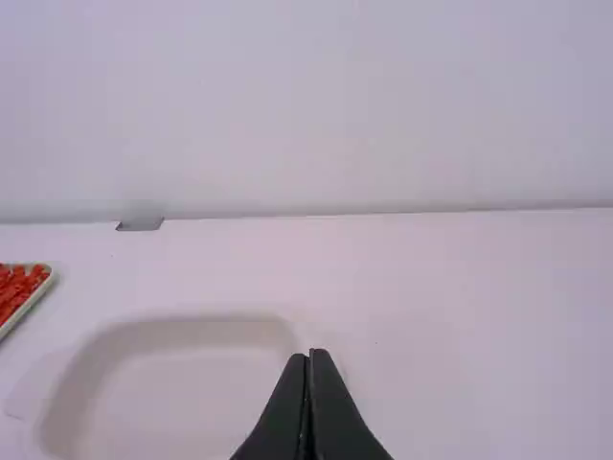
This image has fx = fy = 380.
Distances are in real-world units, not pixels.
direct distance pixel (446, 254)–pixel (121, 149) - 482 mm
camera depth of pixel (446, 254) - 484 mm
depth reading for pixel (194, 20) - 469 mm
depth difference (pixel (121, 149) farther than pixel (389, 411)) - 253 mm
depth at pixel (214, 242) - 519 mm
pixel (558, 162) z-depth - 574 mm
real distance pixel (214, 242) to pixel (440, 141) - 359 mm
